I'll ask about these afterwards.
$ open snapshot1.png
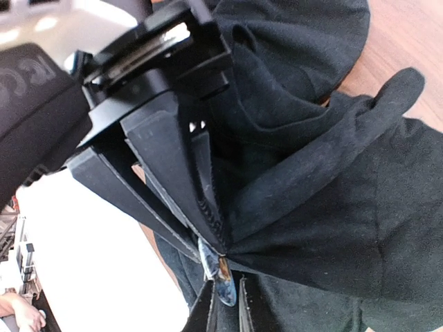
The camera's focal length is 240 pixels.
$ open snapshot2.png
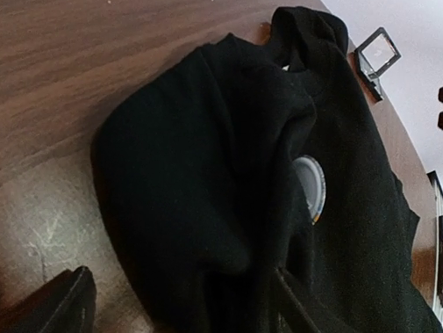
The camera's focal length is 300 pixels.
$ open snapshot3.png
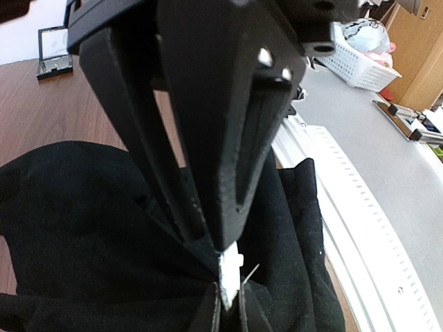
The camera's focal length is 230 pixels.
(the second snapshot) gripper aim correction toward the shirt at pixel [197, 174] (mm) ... right 8 / up 7
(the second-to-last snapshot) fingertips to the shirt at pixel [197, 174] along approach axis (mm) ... 61
